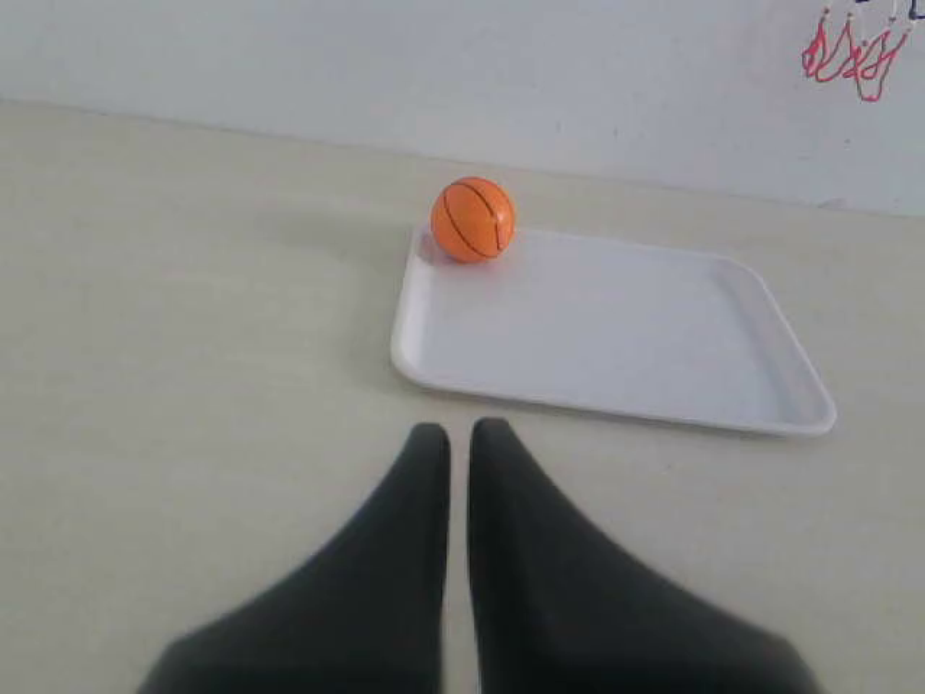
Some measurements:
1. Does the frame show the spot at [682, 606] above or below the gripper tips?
below
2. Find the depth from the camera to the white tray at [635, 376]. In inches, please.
16.9
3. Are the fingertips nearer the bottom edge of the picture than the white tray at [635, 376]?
yes
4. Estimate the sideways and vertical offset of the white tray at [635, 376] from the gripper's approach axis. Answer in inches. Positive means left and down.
(-4.1, 4.5)
